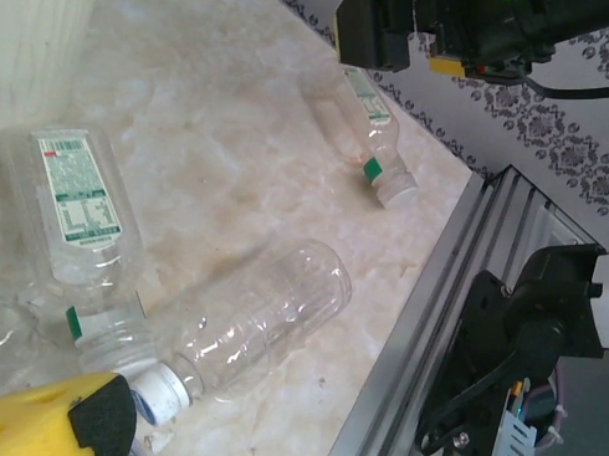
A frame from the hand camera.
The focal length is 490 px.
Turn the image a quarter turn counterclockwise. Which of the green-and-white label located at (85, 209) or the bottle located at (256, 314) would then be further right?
the bottle

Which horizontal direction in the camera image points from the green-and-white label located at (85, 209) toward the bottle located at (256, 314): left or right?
right

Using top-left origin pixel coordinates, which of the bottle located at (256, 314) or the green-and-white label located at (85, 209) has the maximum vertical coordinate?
the bottle

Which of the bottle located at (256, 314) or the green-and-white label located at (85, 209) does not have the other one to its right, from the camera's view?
the bottle

